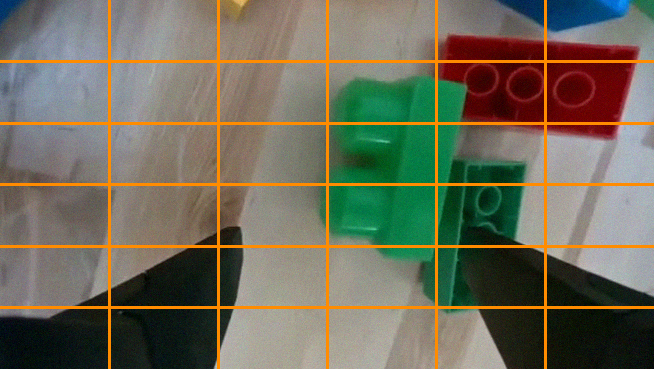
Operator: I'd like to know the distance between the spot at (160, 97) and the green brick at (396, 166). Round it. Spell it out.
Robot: eight centimetres
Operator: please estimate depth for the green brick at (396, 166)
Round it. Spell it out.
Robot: thirteen centimetres
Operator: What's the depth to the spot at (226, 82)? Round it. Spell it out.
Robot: thirteen centimetres
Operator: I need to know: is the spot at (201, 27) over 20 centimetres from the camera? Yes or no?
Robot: no
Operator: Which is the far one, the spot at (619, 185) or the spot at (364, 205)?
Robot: the spot at (619, 185)
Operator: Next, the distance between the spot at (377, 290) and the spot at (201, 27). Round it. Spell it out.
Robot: thirteen centimetres
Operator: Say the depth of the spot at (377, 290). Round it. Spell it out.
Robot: seventeen centimetres
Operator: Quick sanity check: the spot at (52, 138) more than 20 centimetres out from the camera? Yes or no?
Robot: no
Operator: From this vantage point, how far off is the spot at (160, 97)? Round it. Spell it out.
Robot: twelve centimetres
